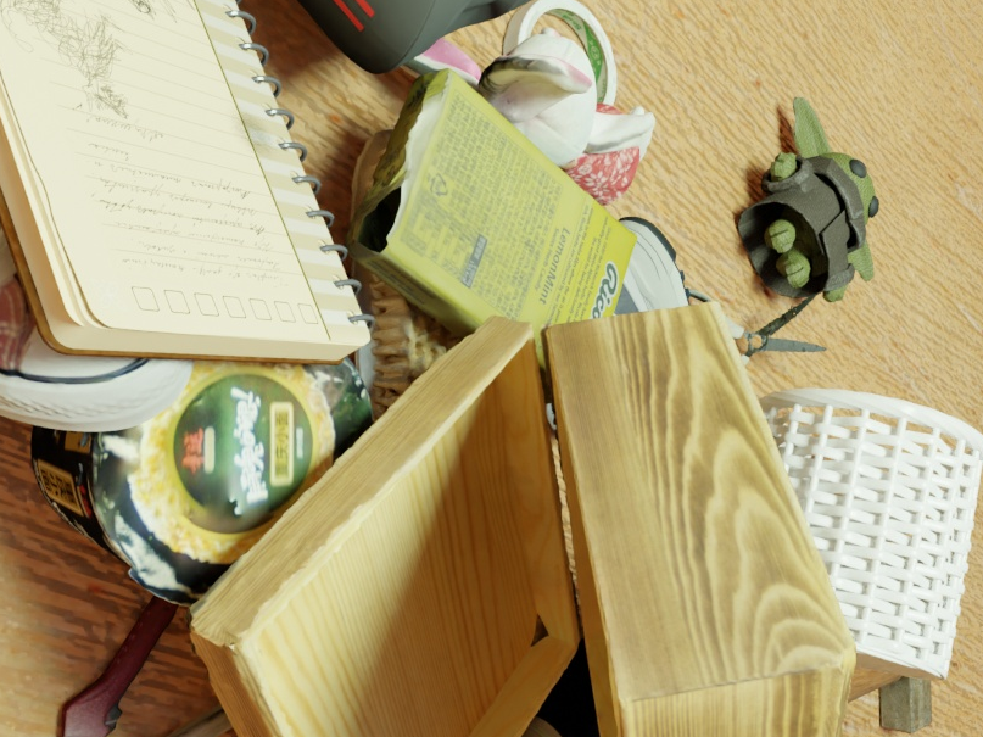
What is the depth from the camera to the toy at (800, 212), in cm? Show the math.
Opposite edges: (800, 97), (800, 297)
True span parallel to the image plane: about 17.2 cm
Apparent span = 297 - 97 = 200 px
Focal length: about 1120 px
Depth = focal length * true span / apparent span = 1120 * 17.2 / 200 = 96.3 cm
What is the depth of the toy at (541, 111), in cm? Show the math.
Opposite edges: (437, 42), (631, 183)
True span parallel to the image plane: about 14.8 cm
Apparent span = sqrt((631 - 437)^2 + (183 - 42)^2) = 240 px
Depth = focal length * true span / apparent span = 1120 * 14.8 / 240 = 69.1 cm
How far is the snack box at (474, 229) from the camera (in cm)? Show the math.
Opposite edges: (397, 117), (613, 314)
True span parallel to the image plane: about 16.7 cm
Apparent span = sqrt((613 - 397)^2 + (314 - 117)^2) = 292 px
Depth = focal length * true span / apparent span = 1120 * 16.7 / 292 = 64.1 cm
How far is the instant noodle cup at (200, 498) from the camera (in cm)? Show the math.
Opposite edges: (133, 580), (351, 364)
True span parallel to the image plane: about 14.5 cm
Apparent span = sqrt((351 - 133)^2 + (580 - 364)^2) = 307 px
Depth = focal length * true span / apparent span = 1120 * 14.5 / 307 = 52.9 cm
